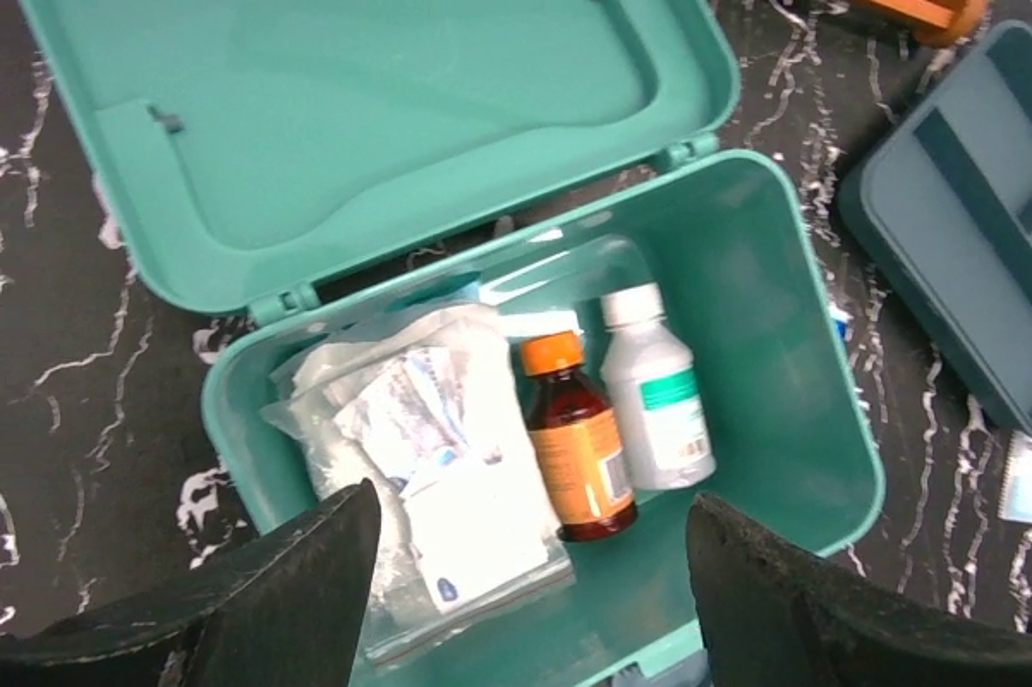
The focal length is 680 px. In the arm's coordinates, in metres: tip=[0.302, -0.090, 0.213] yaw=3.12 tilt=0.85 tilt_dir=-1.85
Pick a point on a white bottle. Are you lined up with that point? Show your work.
White bottle: at (646, 370)
Going straight down, the gripper lands at: (448, 445)
Gap right in the image ≈ 0.099 m
Gap up in the image ≈ 0.030 m
Image right, in the arm's axes = (cos(yaw), sin(yaw)) = (cos(3.12), sin(3.12)) = (-1.000, 0.022)
Image up, in the arm's axes = (-sin(yaw), cos(yaw)) = (-0.022, -1.000)
Move = gap right × image right + gap up × image up = 0.099 × (-1.000, 0.022) + 0.030 × (-0.022, -1.000) = (-0.100, -0.028) m
Target = tip + move = (0.302, -0.090) + (-0.100, -0.028) = (0.202, -0.118) m
Distance to move = √((-0.100)² + (-0.028)²) = 0.104 m
Lined up (within 0.02 m)? 0.104 ≥ 0.02, so no
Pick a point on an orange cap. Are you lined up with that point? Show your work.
Orange cap: at (552, 352)
Going straight down, the gripper lands at: (448, 445)
Gap right in the image ≈ 0.053 m
Gap up in the image ≈ 0.038 m
Image right, in the arm's axes = (cos(yaw), sin(yaw)) = (cos(3.12), sin(3.12)) = (-1.000, 0.022)
Image up, in the arm's axes = (-sin(yaw), cos(yaw)) = (-0.022, -1.000)
Move = gap right × image right + gap up × image up = 0.053 × (-1.000, 0.022) + 0.038 × (-0.022, -1.000) = (-0.054, -0.037) m
Target = tip + move = (0.302, -0.090) + (-0.054, -0.037) = (0.248, -0.127) m
Distance to move = √((-0.054)² + (-0.037)²) = 0.065 m
Lined up (within 0.02 m)? 0.065 ≥ 0.02, so no
